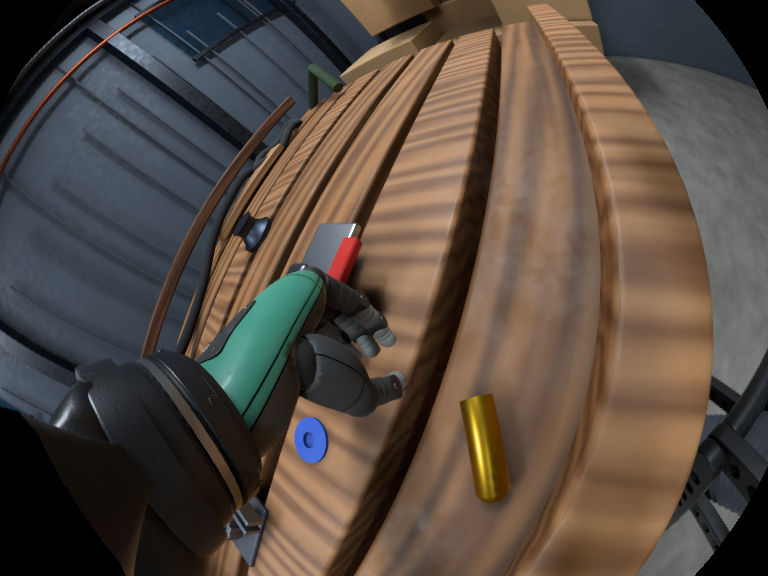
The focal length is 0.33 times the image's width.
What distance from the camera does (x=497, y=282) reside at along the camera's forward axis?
0.692 feet

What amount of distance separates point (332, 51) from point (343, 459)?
10.591 feet

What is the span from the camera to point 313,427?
0.822 feet

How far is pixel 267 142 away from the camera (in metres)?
1.750

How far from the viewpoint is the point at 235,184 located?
0.861m

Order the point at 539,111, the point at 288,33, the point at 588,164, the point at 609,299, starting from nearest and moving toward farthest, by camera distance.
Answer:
the point at 609,299
the point at 588,164
the point at 539,111
the point at 288,33

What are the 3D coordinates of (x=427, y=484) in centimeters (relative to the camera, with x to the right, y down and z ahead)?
(3.6, 16.4, 16.7)

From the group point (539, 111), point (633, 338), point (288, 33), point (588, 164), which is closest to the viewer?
point (633, 338)

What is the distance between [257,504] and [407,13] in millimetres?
2867

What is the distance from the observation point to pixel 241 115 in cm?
150.9

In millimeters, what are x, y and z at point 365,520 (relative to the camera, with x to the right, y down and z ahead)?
(-20, 257, 199)

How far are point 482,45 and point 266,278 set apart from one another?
2.766ft

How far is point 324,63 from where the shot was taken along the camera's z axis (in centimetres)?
195.7

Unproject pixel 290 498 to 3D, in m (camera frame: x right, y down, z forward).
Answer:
(-0.117, 0.263, 0.227)

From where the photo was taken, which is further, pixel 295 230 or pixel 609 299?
pixel 295 230

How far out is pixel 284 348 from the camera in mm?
85

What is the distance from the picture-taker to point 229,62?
125.3 cm

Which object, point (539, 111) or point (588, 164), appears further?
point (539, 111)

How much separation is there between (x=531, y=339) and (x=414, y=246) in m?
0.161

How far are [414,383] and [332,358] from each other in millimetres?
157

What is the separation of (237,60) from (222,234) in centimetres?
192.4

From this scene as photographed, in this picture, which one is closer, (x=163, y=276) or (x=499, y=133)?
(x=499, y=133)

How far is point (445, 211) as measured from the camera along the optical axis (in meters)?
0.279
